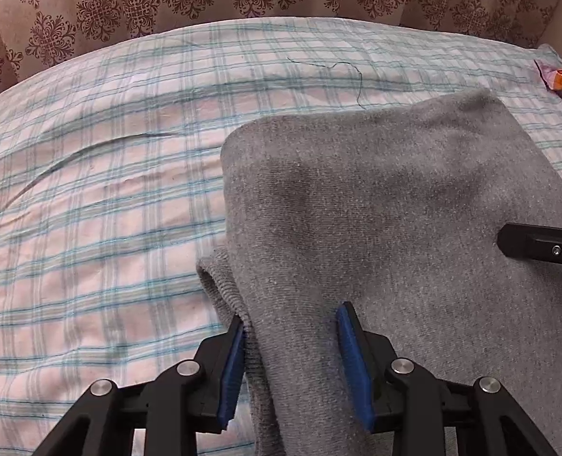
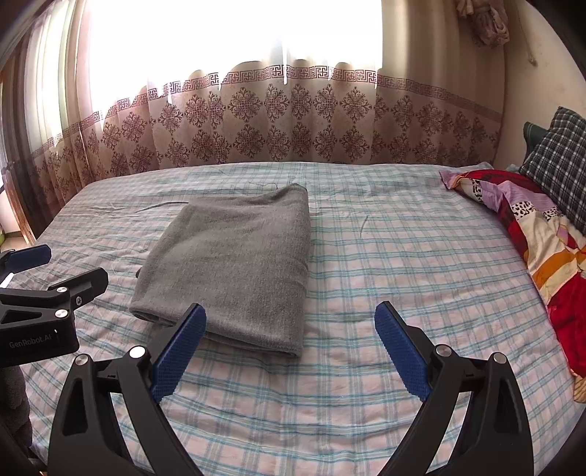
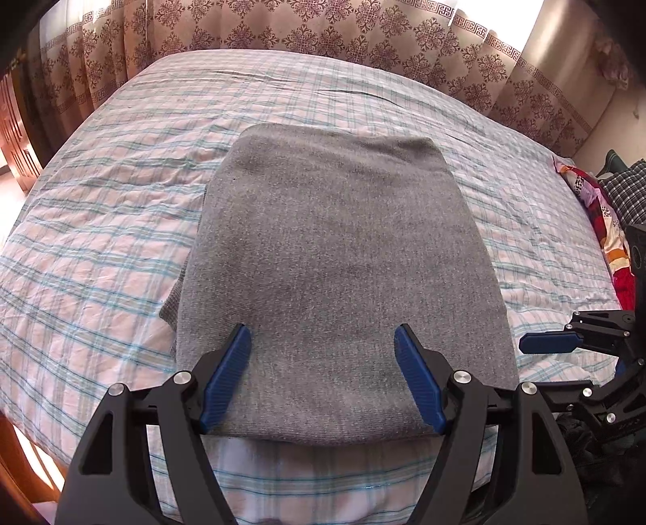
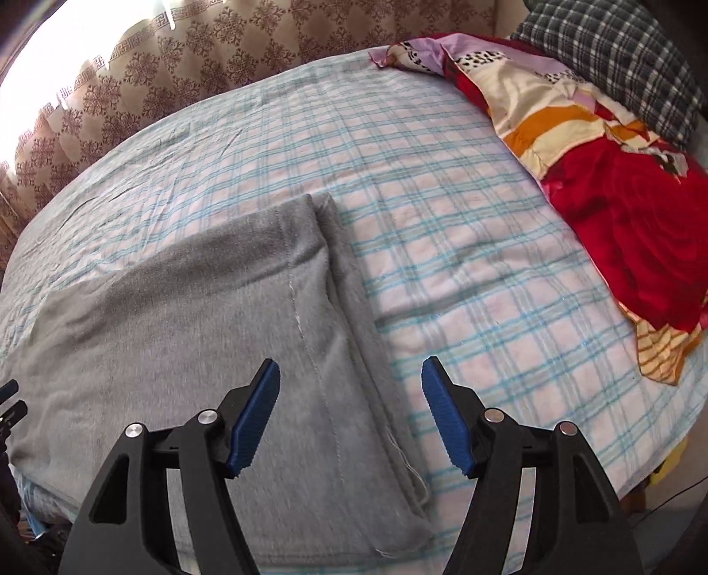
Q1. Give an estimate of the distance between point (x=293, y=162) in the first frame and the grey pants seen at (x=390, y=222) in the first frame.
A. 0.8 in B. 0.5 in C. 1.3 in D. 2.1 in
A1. D. 2.1 in

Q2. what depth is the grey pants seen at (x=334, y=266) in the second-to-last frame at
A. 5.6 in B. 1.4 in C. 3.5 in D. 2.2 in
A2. A. 5.6 in

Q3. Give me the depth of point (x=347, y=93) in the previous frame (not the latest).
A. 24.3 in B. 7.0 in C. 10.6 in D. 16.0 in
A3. D. 16.0 in

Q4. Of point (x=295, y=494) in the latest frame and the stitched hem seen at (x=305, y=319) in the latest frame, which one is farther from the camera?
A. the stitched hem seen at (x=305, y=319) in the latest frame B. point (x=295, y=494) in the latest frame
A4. A. the stitched hem seen at (x=305, y=319) in the latest frame

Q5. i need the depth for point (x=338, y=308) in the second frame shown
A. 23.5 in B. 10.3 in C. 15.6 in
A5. B. 10.3 in

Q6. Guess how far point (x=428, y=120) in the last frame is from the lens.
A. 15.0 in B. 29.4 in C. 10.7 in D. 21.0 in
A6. C. 10.7 in

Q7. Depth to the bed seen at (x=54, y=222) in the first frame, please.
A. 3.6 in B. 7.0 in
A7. B. 7.0 in

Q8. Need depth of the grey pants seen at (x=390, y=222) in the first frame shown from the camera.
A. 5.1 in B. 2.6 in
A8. A. 5.1 in

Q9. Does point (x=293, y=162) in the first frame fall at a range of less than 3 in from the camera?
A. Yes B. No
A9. B. No

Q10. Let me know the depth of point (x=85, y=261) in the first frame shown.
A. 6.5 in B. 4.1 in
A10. A. 6.5 in

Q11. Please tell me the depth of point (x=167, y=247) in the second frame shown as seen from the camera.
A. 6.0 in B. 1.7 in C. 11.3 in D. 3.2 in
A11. C. 11.3 in

